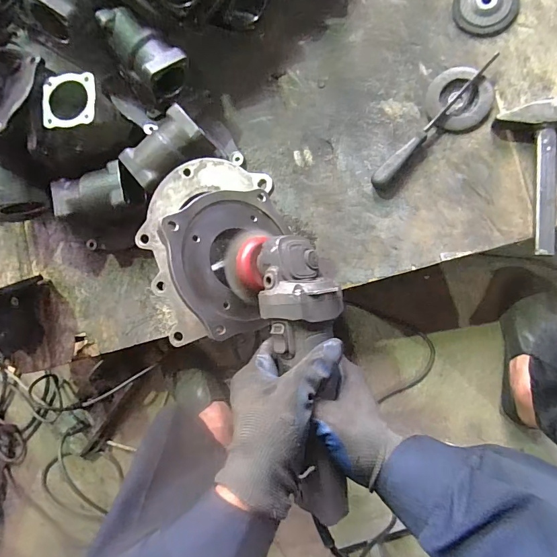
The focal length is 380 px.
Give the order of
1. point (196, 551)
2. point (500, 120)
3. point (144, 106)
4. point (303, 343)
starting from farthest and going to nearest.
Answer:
point (144, 106) → point (500, 120) → point (303, 343) → point (196, 551)

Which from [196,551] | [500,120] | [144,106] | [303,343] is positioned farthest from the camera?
[144,106]

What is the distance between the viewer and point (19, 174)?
1.973ft

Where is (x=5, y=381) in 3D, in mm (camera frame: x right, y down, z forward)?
(-626, 236, 906)

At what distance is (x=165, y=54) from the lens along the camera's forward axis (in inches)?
22.80

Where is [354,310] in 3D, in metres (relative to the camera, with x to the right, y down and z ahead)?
(0.148, 0.062, 0.733)

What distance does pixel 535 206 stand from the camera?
0.55 meters

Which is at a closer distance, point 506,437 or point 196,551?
point 196,551

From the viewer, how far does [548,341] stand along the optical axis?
48.8 cm

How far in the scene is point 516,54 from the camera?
1.933 feet

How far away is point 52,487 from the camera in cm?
88.8

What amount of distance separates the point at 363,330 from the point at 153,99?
54.4 centimetres

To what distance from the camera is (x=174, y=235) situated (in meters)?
0.39

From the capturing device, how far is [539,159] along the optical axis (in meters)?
0.55

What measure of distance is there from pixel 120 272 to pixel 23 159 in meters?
0.22

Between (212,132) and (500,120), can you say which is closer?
(500,120)

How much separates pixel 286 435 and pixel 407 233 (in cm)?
41.8

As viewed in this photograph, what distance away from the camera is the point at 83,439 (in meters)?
0.84

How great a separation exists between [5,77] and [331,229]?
0.53m

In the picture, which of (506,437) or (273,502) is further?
(506,437)

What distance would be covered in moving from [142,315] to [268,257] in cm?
40.7

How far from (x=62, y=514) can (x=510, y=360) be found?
3.305 ft

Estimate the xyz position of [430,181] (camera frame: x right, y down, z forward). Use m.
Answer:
(0.247, -0.156, 0.605)
